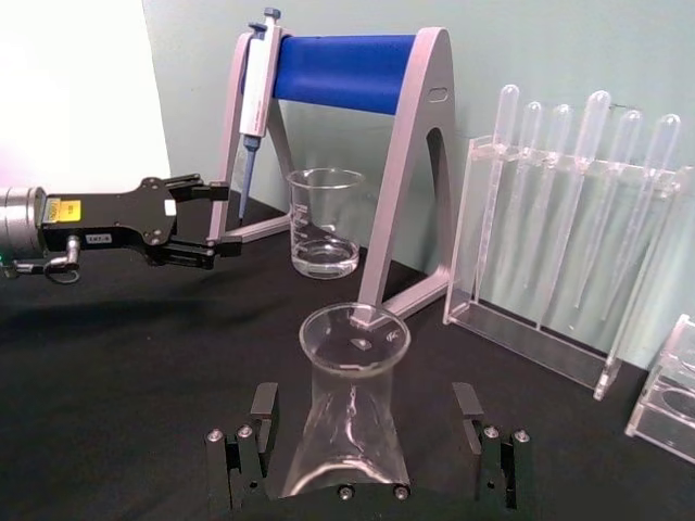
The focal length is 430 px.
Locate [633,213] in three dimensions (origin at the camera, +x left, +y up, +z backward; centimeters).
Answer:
(-23.9, 3.9, -35.1)

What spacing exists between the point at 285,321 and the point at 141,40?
80.6cm

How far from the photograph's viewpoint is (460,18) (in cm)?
41.4

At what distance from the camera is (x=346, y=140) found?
0.582 m

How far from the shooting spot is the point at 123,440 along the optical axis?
11.84 inches

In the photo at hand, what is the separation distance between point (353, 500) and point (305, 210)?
0.406 m

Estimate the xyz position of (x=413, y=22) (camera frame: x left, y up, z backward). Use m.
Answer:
(-0.073, 0.255, -0.454)

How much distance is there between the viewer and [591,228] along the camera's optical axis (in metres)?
0.381

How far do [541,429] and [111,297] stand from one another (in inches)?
17.33

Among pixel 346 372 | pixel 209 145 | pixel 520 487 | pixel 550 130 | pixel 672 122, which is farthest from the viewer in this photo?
pixel 209 145

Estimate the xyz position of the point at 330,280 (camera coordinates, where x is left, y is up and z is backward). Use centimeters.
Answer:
(1.7, -2.4, -51.9)

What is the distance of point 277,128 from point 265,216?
172mm

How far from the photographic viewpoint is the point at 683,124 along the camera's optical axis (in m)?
0.315

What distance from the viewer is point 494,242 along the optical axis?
45.0 cm

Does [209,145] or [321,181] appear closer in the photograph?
[321,181]

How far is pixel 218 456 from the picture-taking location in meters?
0.130

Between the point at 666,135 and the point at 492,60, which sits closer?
the point at 666,135

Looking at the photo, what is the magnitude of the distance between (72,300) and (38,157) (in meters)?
0.593

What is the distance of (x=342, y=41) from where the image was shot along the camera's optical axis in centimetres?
41.5

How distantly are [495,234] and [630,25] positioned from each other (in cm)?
20.4

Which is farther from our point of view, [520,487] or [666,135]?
[666,135]

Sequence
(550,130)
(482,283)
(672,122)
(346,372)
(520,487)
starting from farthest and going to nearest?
(482,283)
(550,130)
(672,122)
(346,372)
(520,487)

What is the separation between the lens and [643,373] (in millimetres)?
375
